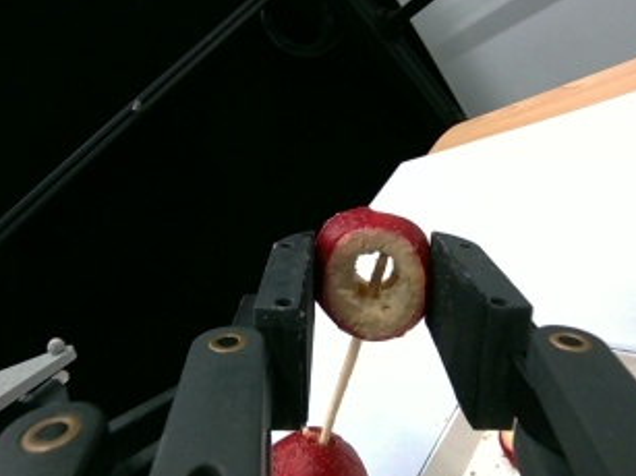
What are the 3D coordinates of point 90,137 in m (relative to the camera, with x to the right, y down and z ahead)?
(-0.583, -0.257, 1.172)

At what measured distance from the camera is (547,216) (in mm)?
314

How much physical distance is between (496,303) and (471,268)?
0.036 feet

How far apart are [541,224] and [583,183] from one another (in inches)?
1.65

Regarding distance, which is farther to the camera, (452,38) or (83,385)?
(452,38)

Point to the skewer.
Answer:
(344, 377)

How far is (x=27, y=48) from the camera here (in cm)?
110.9

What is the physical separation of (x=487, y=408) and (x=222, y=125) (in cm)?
135.1

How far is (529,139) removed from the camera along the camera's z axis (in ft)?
1.35

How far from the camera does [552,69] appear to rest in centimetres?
149.7

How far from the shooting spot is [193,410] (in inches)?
2.18

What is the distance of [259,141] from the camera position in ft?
4.59

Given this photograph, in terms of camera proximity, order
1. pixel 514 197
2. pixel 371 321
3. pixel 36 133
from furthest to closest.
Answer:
1. pixel 36 133
2. pixel 514 197
3. pixel 371 321

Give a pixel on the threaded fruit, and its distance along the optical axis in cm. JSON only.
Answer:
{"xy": [318, 460], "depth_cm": 12.1}

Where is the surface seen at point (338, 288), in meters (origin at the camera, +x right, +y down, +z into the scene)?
(0.004, 0.011, 0.095)

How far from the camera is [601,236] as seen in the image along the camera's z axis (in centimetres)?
26.3

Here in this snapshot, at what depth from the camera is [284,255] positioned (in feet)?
0.30

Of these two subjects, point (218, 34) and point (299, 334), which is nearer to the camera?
point (299, 334)

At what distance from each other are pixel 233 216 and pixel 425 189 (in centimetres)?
93.8
